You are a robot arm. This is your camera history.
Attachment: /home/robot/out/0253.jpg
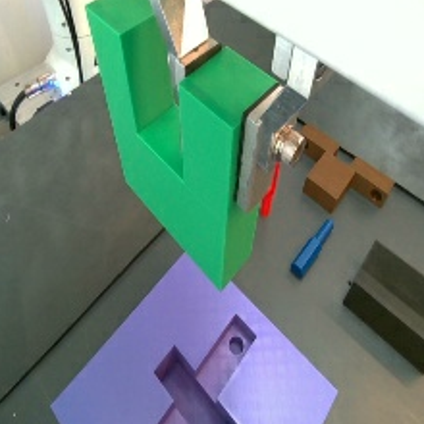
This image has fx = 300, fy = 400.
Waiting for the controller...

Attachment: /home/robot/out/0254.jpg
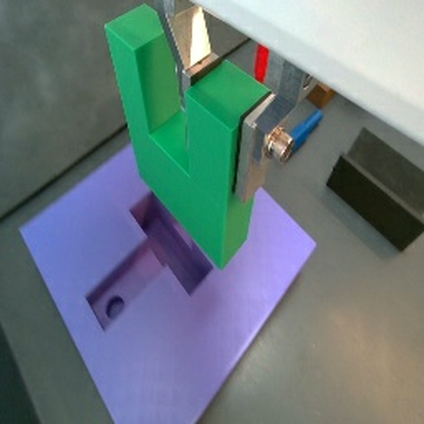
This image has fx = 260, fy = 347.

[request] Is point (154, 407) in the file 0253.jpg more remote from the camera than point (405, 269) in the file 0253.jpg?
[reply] No
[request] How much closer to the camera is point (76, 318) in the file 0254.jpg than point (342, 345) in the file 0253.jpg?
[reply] 7.0 in
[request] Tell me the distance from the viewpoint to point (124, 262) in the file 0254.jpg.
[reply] 10.6 in
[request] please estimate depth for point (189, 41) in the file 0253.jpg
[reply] 5.4 in
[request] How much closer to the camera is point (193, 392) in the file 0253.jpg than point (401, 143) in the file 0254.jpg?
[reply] 2.5 in
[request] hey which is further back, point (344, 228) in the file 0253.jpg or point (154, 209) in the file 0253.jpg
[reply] Point (344, 228) in the file 0253.jpg
